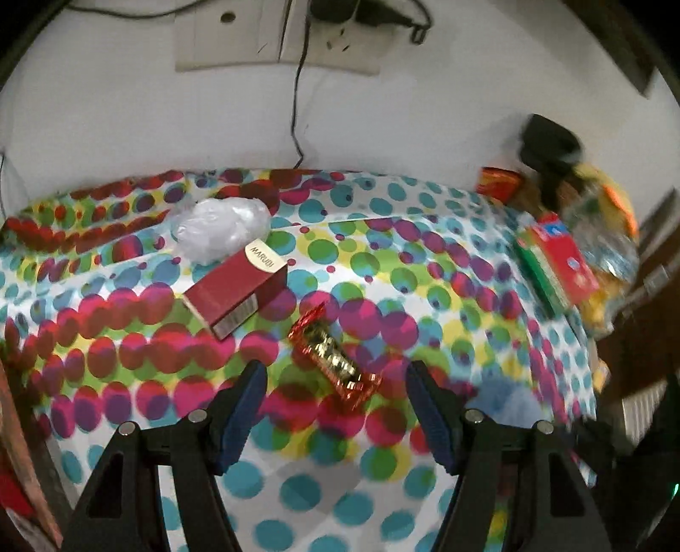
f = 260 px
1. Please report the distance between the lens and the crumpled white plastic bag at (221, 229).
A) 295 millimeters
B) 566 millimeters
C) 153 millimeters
C)
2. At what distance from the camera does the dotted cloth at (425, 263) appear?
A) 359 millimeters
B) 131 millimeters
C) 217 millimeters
C)
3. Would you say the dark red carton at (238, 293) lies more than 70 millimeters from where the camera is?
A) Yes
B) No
A)
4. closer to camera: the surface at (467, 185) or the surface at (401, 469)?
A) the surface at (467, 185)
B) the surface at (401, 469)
B)
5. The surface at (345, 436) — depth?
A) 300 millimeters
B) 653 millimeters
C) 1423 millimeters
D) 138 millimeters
D)
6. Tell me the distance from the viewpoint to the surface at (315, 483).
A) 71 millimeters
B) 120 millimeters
B)
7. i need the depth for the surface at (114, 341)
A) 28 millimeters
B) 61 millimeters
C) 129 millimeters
C)
